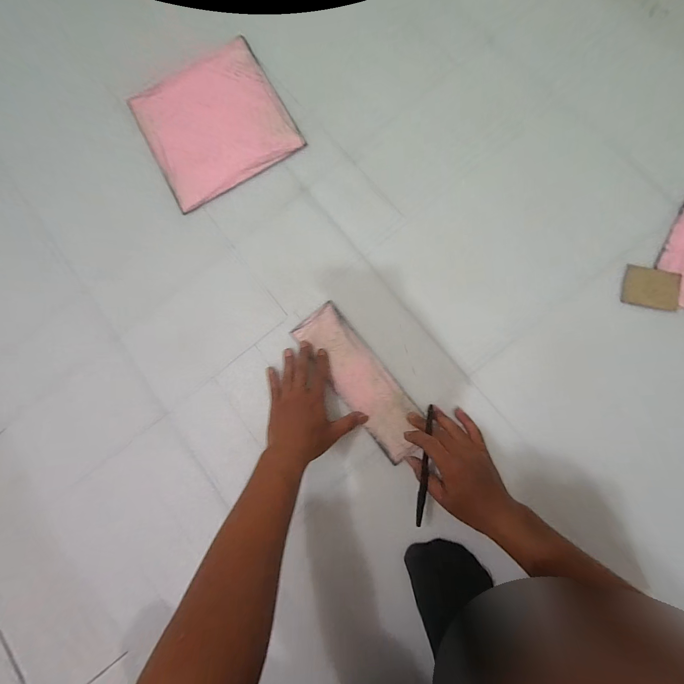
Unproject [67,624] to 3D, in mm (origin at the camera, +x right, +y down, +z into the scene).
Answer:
(-422, 435, 477)

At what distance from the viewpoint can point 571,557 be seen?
305 mm

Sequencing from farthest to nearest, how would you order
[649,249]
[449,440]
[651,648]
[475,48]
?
[475,48] > [649,249] > [449,440] > [651,648]

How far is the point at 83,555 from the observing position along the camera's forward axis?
0.488 metres

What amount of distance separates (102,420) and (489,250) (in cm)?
66.4

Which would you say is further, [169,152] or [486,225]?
[169,152]

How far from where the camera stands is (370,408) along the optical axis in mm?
458

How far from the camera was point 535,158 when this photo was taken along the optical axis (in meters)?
0.456

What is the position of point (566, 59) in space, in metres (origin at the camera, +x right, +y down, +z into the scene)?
(0.344, -0.433, 0.475)

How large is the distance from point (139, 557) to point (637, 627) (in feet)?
1.971

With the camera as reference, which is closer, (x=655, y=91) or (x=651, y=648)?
(x=651, y=648)

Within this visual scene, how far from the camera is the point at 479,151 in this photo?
1.516ft

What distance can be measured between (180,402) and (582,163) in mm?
704

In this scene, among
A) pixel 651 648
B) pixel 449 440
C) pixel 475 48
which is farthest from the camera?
pixel 475 48

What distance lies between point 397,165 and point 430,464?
1.451 ft

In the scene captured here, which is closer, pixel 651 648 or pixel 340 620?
pixel 651 648

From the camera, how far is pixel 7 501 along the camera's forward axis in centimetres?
49.3

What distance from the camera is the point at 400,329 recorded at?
0.468 metres

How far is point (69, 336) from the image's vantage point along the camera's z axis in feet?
1.685

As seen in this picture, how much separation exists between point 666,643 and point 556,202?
481 mm

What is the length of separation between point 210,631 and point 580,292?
0.562m

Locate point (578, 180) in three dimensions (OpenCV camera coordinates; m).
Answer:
(0.343, -0.234, 0.449)

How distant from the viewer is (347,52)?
0.532 metres
